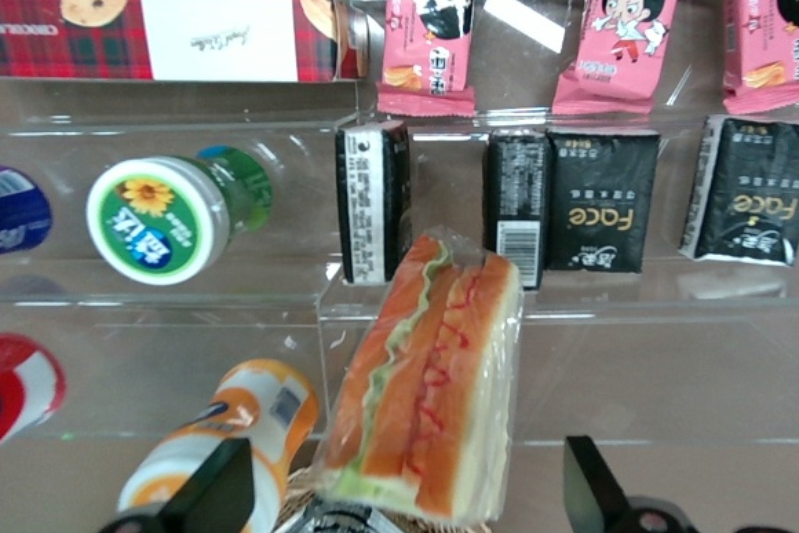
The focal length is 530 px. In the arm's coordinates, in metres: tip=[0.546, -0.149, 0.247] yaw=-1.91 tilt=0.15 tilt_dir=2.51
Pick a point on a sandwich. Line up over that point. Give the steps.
Sandwich: pixel (426, 376)
Spot straight below the gripper: (418, 415)
Offset right in the image ≈ 0.001 m
Offset up in the image ≈ 0.006 m
Image right, in the arm's axes = (cos(yaw), sin(yaw)) = (cos(-1.91), sin(-1.91)) = (-0.333, -0.943)
Image up, in the arm's axes = (-sin(yaw), cos(yaw)) = (0.943, -0.333)
Move = offset right × image right + offset up × image up = 0.001 × (-0.333, -0.943) + 0.006 × (0.943, -0.333) = (0.005, -0.003) m
Target = tip + move = (0.546, -0.149) + (0.005, -0.003) = (0.551, -0.152) m
Length of the move = √(0.005² + (-0.003)²) = 0.006 m
Lined up before the move (within 0.02 m)? 0.006 < 0.02, so yes
